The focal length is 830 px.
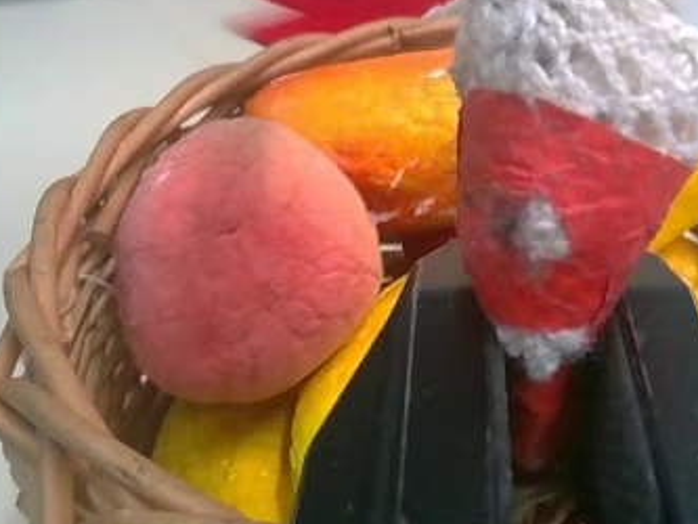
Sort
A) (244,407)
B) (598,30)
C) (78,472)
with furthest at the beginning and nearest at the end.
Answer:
(244,407) > (78,472) > (598,30)

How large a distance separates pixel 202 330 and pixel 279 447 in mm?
33

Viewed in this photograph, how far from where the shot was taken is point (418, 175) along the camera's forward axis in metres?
0.212

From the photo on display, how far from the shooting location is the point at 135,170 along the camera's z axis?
0.644 ft

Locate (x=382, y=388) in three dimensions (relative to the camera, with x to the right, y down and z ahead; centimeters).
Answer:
(0.3, 1.0, 6.3)

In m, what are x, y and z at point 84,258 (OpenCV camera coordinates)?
(-0.056, -0.001, 0.185)

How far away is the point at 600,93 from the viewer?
5.9 centimetres

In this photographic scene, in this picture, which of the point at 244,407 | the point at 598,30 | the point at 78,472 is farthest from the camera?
the point at 244,407

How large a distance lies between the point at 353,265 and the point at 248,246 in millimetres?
22

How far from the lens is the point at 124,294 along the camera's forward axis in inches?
6.75

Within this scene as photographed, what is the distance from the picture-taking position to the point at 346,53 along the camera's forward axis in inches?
9.35

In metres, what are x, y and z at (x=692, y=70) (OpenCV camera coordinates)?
(0.026, -0.015, 0.059)

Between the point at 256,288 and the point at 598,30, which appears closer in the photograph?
the point at 598,30

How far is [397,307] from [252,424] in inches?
4.68

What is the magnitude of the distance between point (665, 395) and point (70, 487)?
0.097m

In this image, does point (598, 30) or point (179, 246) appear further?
point (179, 246)

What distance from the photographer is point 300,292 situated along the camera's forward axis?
6.61 inches

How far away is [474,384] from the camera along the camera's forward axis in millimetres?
61

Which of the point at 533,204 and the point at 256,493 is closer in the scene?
the point at 533,204

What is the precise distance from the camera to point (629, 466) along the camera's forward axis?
6.0cm

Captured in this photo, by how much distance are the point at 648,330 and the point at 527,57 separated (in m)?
0.025

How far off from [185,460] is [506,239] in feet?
0.453

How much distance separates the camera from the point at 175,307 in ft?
0.542
